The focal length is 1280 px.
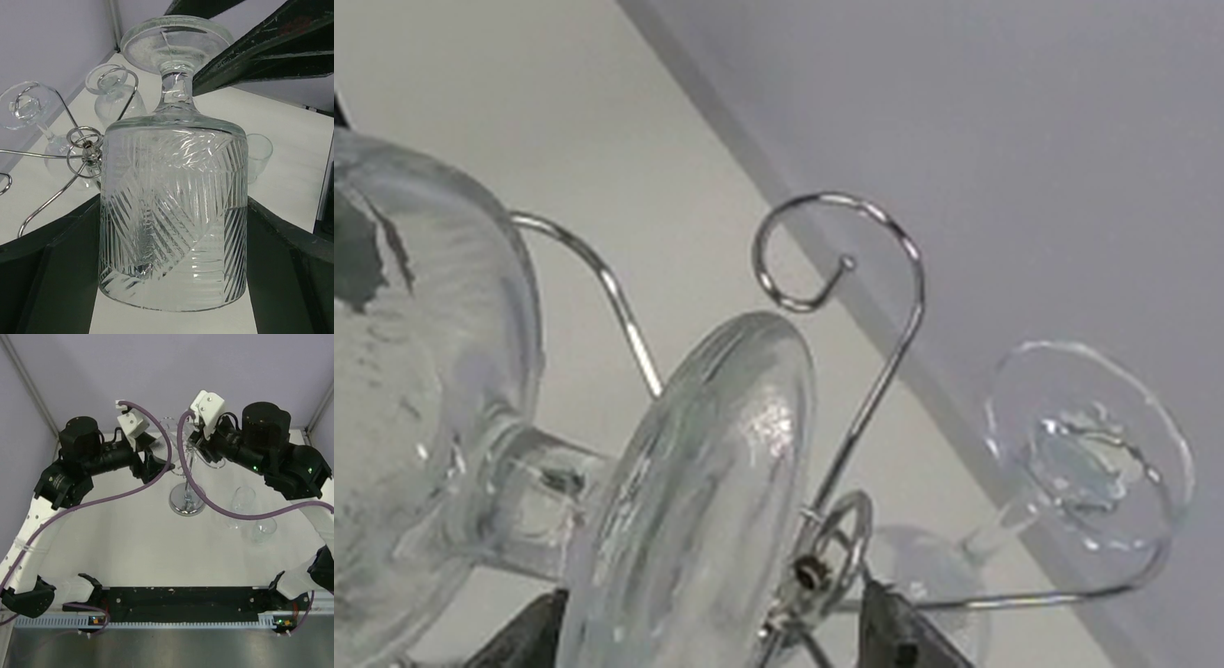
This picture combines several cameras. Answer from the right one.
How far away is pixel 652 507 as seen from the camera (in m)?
0.12

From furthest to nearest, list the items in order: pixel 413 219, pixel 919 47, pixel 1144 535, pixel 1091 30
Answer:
pixel 919 47, pixel 1091 30, pixel 1144 535, pixel 413 219

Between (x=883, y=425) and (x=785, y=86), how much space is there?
8.85 inches

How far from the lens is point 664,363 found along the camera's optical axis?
734mm

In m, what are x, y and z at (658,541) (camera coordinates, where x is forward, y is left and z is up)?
(0.118, 0.011, -0.020)

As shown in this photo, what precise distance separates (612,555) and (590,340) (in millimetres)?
616

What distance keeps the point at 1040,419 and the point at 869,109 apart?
0.44 metres

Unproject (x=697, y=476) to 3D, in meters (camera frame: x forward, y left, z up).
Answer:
(0.122, 0.008, -0.014)

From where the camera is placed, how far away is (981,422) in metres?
0.81

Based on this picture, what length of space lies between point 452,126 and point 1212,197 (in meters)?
0.42

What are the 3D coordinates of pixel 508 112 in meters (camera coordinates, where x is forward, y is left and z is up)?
(0.778, 0.163, 0.132)

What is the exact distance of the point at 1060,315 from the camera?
74.2cm

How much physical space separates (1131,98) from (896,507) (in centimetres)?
26.4

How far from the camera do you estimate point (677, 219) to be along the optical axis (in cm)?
79.2

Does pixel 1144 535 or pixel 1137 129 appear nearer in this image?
pixel 1144 535

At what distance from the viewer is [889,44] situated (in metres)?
0.76

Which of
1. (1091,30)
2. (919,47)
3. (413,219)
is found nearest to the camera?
(413,219)

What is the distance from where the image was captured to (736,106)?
86.3 centimetres

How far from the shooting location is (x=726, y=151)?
32.97 inches

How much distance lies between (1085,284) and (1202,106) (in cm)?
12.6

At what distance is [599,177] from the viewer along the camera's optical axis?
78.2 centimetres

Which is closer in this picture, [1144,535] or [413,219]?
[413,219]
